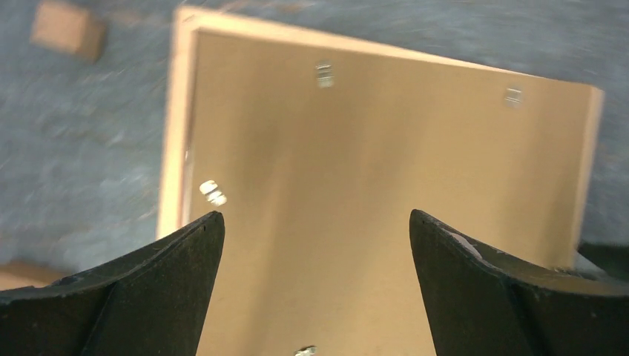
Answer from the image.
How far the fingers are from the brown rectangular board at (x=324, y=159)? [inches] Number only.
5.9
